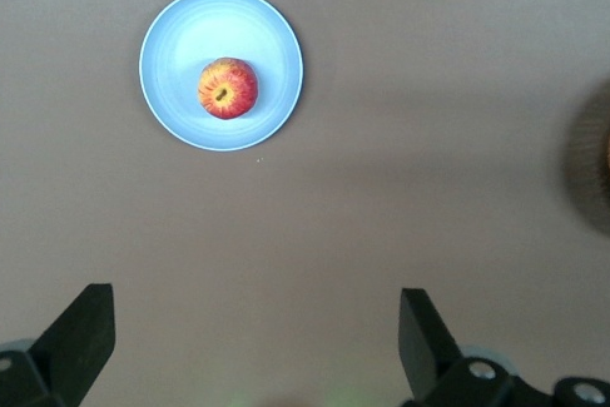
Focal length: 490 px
**Question:** The apple at 227,84 less wide than 4.4in? Reply YES or NO.
**Answer:** YES

**Question:** Could you work out the distance between the apple at 227,84 and the blue plate at 211,24? A rough figure will do.
**Answer:** 4in

